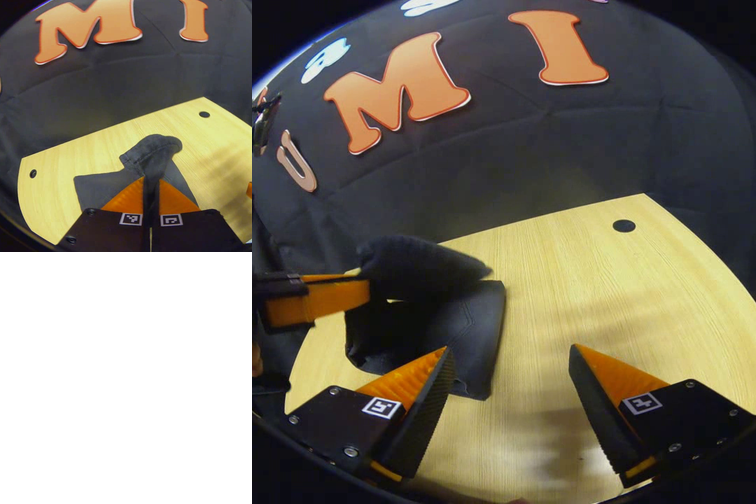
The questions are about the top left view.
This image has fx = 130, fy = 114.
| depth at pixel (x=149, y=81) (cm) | 51.9 |
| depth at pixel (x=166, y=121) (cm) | 57.7 |
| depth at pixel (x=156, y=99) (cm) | 59.0 |
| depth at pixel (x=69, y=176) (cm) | 45.5 |
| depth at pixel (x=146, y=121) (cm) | 60.8 |
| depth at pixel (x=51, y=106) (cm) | 50.7 |
